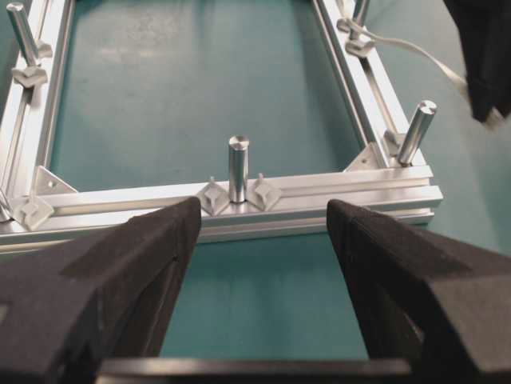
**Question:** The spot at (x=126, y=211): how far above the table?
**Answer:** Approximately 18mm

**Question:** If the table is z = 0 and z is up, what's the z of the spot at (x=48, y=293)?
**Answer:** Approximately 237mm

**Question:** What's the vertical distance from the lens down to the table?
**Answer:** Approximately 296mm

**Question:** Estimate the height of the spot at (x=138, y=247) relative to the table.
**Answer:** Approximately 222mm

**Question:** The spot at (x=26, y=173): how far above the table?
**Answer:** Approximately 27mm

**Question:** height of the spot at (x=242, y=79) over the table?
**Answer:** Approximately 0mm

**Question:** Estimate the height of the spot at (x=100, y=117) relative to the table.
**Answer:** Approximately 0mm

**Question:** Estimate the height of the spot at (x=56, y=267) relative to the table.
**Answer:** Approximately 231mm

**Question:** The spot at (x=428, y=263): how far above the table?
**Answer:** Approximately 232mm

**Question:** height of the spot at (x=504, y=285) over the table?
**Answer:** Approximately 238mm

